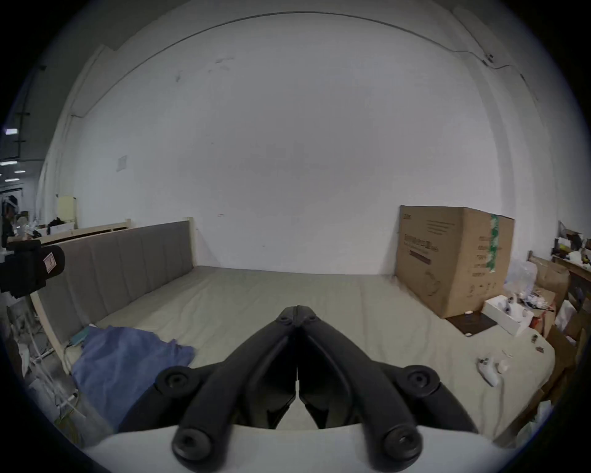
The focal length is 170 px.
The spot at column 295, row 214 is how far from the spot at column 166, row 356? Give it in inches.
around 39.3 in

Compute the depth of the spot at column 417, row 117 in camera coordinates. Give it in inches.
around 35.7 in

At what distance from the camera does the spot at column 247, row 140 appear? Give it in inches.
around 41.9 in

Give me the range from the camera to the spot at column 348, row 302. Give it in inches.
around 30.4 in

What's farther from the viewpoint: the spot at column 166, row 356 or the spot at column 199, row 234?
the spot at column 199, row 234

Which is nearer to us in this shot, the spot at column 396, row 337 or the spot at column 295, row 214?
the spot at column 396, row 337

